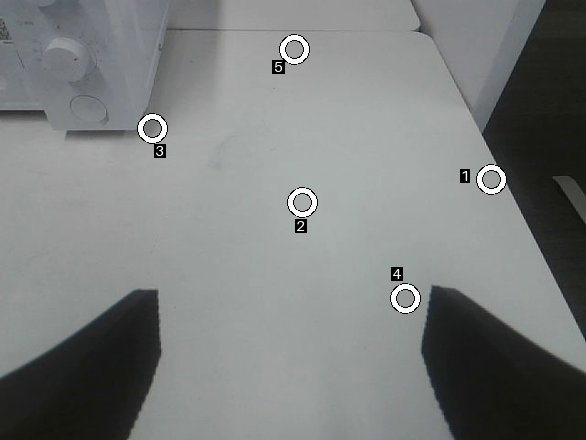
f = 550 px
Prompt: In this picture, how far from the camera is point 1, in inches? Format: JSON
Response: {"answer_in": 17.4}

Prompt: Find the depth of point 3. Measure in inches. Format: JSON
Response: {"answer_in": 18.9}

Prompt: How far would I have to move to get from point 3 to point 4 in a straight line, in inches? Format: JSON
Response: {"answer_in": 10.5}

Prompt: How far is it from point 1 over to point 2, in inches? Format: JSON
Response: {"answer_in": 6.1}

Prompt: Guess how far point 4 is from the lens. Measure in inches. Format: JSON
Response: {"answer_in": 14.1}

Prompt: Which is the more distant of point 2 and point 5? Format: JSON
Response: {"answer": "point 5"}

